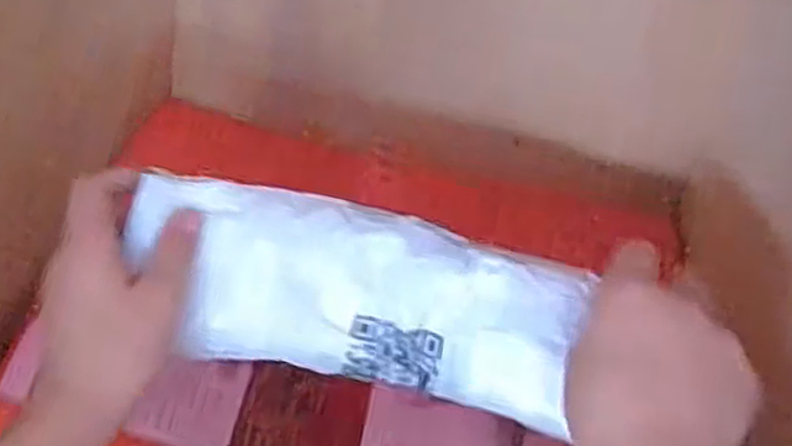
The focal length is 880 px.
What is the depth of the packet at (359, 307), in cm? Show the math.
Opposite edges: (122, 244), (572, 346)
Real size ≈ 20.4 cm
Size in the image = √((572 - 122)² + (346 - 244)²) = 461 px
Depth = focal length × real size / size in the image = 880 × 20.4 / 461 = 38.9 cm
